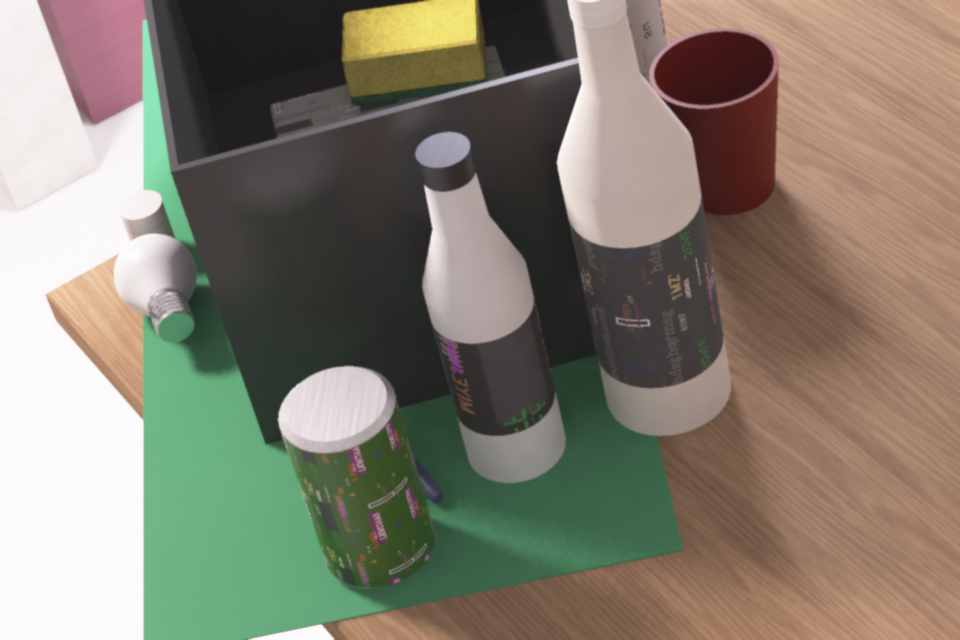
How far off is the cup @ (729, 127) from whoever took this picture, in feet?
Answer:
I'd estimate 5.0 ft.
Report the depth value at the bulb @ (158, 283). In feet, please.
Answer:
About 5.1 ft.
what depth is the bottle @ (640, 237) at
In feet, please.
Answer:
Its depth is about 4.4 ft.
